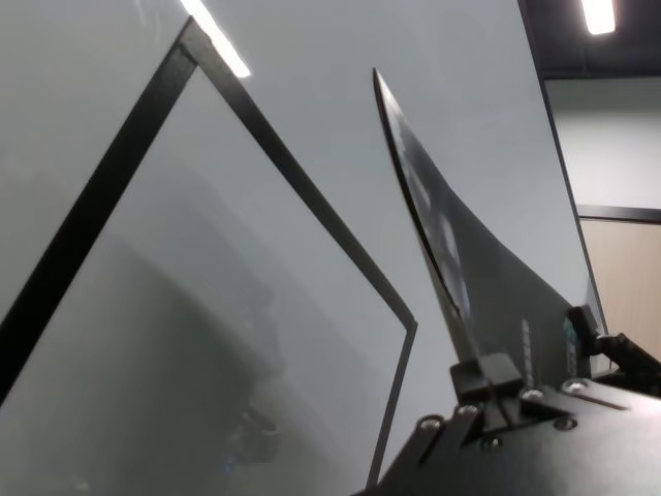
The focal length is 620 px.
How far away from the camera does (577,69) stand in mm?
2343

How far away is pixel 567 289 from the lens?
1040 mm

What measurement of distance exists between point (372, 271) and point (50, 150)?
0.266 metres

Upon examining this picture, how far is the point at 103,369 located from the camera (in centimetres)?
26.3

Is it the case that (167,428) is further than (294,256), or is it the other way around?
(294,256)

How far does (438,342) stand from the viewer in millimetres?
575

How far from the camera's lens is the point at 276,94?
35.7cm

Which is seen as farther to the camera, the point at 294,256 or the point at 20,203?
the point at 294,256

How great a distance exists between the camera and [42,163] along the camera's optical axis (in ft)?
0.782

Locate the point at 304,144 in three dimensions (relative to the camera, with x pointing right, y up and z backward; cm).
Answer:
(-2.1, 7.1, -38.2)

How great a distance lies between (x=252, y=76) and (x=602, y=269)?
1.871 meters

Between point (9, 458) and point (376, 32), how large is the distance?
0.354 metres

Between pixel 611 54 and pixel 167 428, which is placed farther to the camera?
pixel 611 54

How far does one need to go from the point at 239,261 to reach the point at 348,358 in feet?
0.447

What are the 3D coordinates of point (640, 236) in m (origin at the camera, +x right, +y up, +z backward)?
(0.953, 0.076, -1.971)

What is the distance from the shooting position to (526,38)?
78.4cm

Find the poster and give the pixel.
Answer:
[444, 238]

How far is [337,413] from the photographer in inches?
16.63
